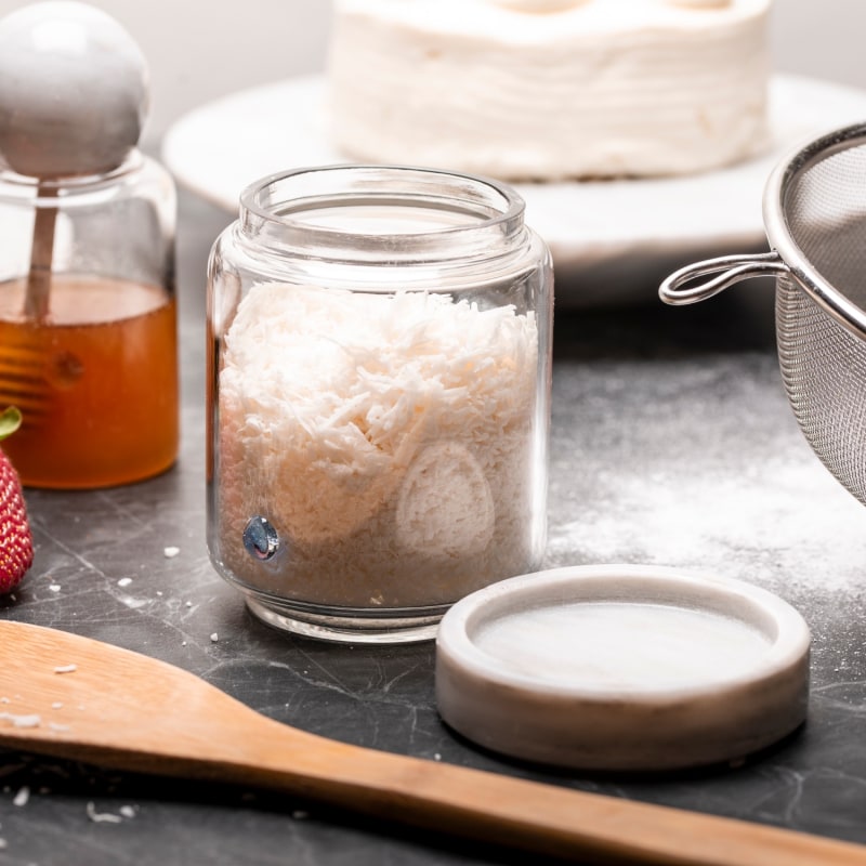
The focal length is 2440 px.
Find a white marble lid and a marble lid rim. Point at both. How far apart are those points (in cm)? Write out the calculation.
White marble lid: pixel (621, 669), depth ~ 62.2 cm
Marble lid rim: pixel (644, 574), depth ~ 65.5 cm
Difference across the image ~ 2.4 cm
Depth difference = 65.5 - 62.2 = 3.3 cm
Distance = sqrt(difference across the image**2 + depth difference**2) = sqrt(2.4**2 + 3.3**2) = 4.1 cm
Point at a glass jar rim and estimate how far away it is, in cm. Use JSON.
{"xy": [378, 189], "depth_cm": 69.8}
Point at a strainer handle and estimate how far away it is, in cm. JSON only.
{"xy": [723, 277], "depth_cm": 66.3}
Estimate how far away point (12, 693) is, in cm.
62.5
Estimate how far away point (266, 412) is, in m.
0.653
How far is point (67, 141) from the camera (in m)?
0.755
